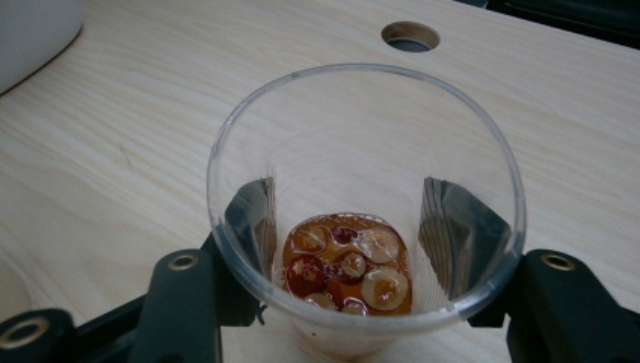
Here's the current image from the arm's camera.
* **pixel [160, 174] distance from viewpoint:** 18.8 cm
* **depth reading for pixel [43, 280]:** 15.2 cm
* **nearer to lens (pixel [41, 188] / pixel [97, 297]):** Pixel [97, 297]
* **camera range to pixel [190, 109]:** 22.1 cm
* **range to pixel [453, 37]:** 27.8 cm
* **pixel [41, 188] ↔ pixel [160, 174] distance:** 6.5 cm
